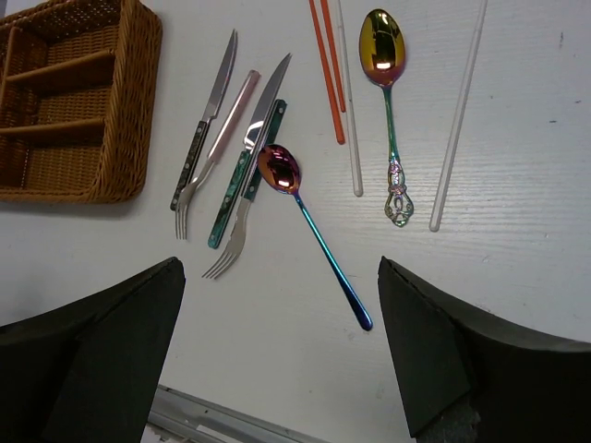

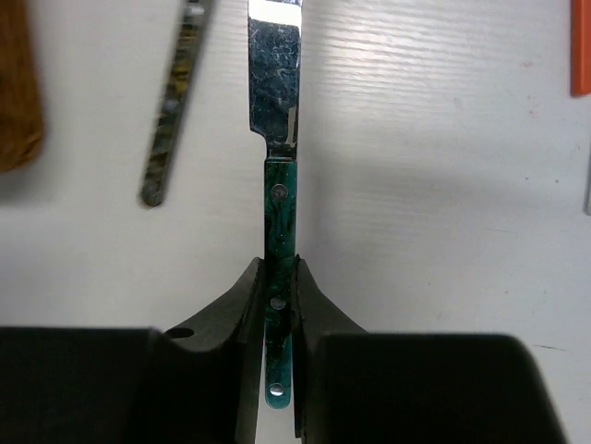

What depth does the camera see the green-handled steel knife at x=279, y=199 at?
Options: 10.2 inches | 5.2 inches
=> 5.2 inches
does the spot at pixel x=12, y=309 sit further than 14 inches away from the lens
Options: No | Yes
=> No
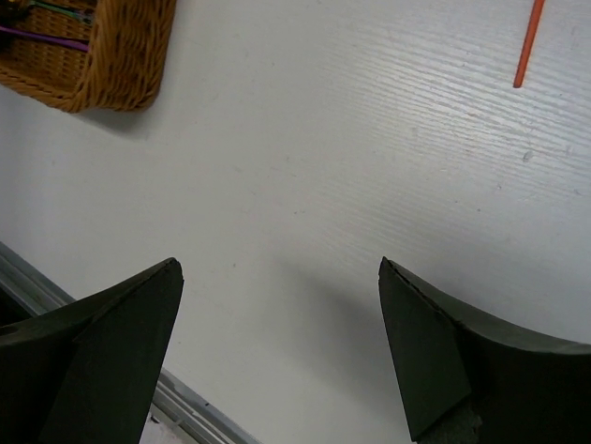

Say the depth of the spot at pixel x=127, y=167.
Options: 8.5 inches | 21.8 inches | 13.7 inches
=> 13.7 inches
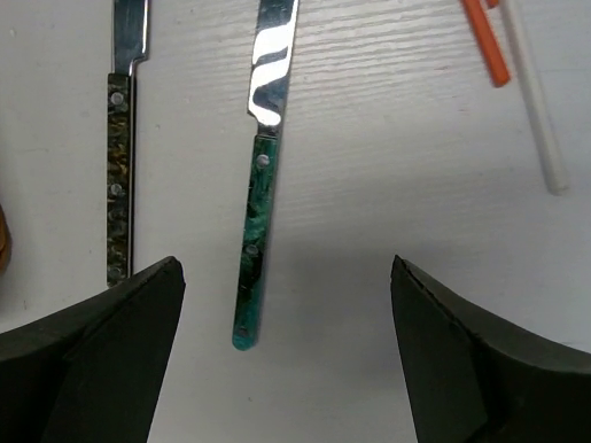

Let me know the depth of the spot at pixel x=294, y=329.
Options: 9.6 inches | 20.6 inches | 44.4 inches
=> 9.6 inches
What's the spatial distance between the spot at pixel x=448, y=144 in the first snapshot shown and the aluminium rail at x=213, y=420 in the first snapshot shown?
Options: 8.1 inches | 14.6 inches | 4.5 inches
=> 14.6 inches
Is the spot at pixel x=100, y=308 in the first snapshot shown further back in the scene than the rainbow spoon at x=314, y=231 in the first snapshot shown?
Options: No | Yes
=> No
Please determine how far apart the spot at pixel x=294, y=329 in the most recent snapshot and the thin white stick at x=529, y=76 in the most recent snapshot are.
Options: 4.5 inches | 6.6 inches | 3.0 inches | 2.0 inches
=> 6.6 inches
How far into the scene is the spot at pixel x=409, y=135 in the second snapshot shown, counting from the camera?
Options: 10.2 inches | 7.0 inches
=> 7.0 inches
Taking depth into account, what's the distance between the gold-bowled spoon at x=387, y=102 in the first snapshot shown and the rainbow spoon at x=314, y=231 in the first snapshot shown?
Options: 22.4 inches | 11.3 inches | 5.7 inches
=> 5.7 inches
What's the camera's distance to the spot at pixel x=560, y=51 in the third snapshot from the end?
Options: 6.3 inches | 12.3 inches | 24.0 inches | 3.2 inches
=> 6.3 inches
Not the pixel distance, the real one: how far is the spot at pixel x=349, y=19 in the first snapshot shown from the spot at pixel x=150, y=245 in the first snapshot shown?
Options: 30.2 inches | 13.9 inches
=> 13.9 inches
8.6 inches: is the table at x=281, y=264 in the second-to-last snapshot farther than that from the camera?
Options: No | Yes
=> Yes
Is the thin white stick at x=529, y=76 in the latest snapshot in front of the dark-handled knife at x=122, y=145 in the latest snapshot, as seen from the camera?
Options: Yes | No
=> Yes
